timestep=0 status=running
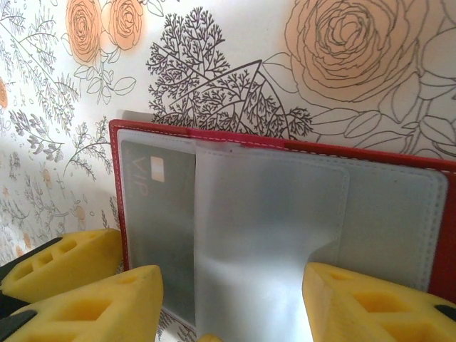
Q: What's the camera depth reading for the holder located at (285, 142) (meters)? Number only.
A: 0.09
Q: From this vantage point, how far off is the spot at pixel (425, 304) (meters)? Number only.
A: 0.06
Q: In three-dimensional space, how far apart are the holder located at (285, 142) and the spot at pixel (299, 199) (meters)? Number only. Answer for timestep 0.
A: 0.02
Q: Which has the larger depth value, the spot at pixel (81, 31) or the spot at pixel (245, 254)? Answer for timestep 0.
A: spot at pixel (81, 31)
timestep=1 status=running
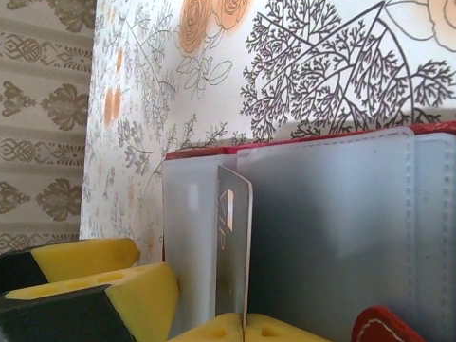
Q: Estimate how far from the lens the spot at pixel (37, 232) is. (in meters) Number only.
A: 0.57
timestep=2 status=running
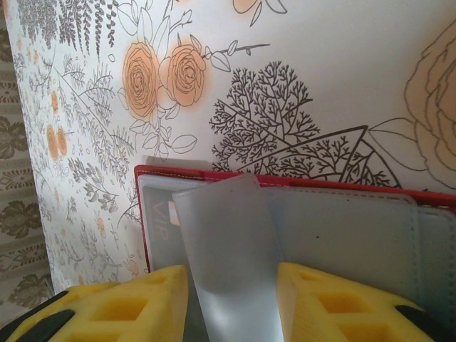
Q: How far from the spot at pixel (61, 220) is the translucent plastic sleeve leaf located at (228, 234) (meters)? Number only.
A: 0.32
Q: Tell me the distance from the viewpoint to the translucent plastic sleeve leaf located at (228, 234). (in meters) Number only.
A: 0.10
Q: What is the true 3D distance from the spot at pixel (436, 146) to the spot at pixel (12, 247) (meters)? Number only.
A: 0.61
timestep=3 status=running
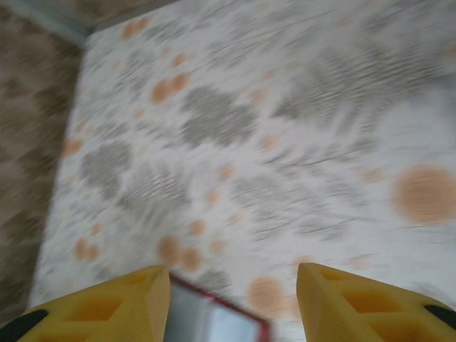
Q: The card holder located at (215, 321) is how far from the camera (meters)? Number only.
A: 0.31
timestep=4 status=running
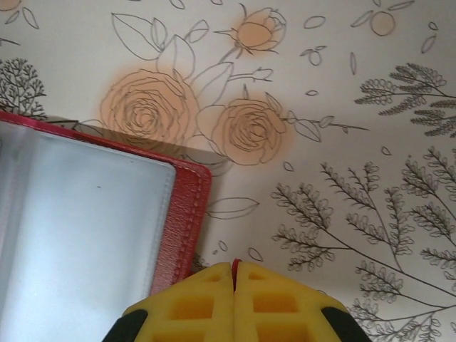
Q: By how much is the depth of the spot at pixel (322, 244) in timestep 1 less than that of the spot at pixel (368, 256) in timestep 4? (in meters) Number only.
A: 0.02
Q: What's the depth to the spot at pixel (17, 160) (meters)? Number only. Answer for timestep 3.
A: 0.58
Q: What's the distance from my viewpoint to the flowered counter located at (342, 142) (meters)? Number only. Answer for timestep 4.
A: 0.11
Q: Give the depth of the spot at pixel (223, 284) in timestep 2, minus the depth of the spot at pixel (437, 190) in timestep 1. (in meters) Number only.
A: 0.04
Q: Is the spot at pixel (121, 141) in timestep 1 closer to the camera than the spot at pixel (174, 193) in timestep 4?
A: no
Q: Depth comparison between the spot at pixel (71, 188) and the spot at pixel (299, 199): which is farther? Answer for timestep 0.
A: spot at pixel (71, 188)
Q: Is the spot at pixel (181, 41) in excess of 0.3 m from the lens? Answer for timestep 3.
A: yes
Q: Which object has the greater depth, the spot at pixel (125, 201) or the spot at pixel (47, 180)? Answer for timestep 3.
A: spot at pixel (47, 180)
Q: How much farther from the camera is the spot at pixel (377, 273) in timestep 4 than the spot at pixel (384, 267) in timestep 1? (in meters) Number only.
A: 0.04
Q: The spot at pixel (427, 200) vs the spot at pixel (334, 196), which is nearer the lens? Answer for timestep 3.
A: spot at pixel (427, 200)
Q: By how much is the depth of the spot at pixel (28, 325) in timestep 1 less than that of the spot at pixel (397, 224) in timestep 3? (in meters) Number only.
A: 0.11
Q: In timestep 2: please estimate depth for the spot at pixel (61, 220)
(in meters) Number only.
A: 0.34
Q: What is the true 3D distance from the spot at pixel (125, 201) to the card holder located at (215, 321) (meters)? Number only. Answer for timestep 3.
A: 0.23
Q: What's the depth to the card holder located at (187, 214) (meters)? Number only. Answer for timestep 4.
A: 0.11
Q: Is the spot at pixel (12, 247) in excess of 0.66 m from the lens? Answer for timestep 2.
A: no
